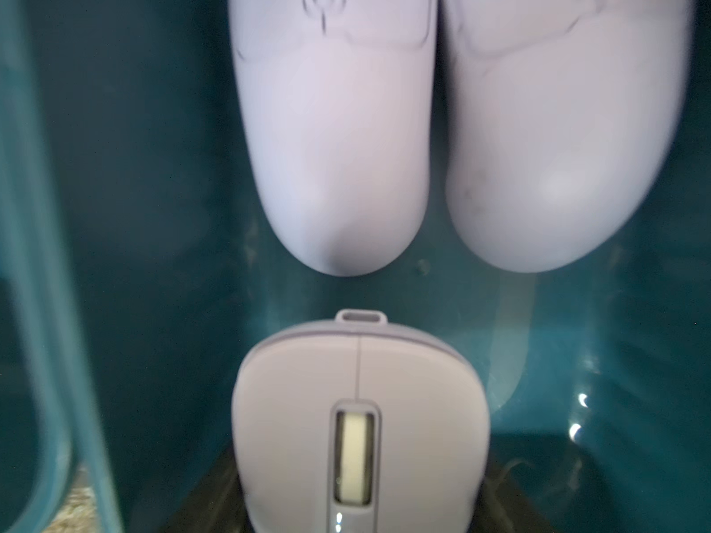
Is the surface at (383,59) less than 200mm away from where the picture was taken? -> Yes
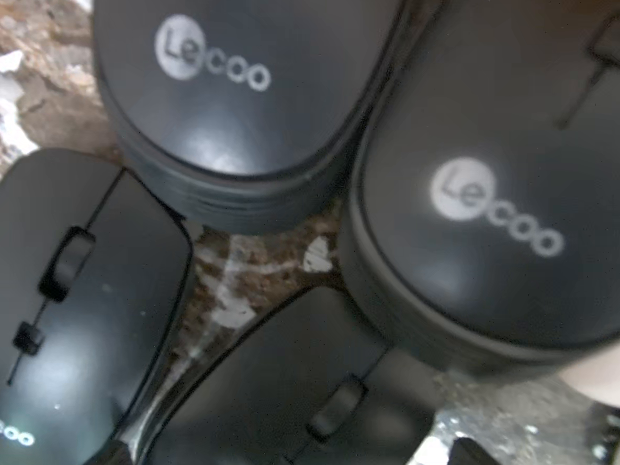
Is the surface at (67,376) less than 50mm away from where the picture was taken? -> No
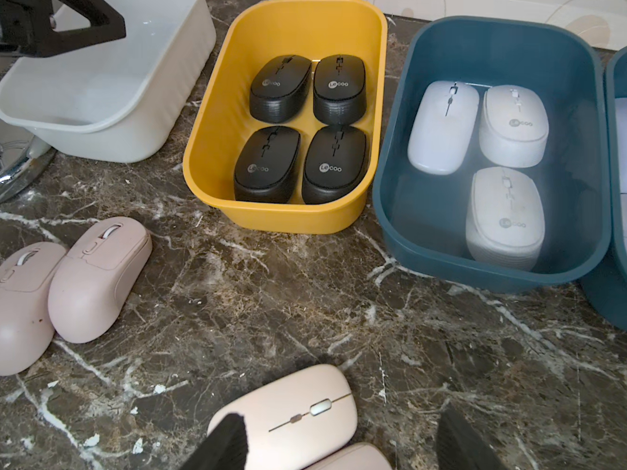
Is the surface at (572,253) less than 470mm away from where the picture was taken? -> Yes
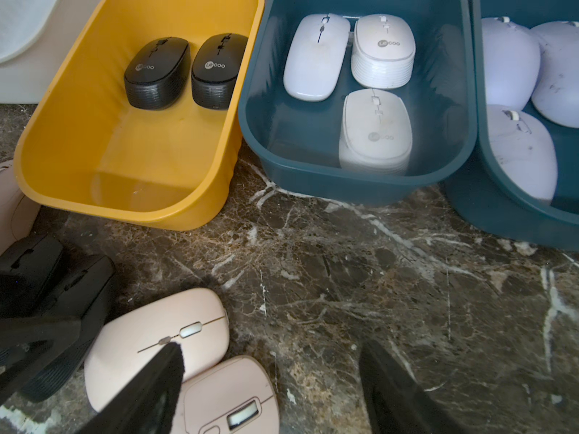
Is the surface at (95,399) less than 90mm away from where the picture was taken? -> No
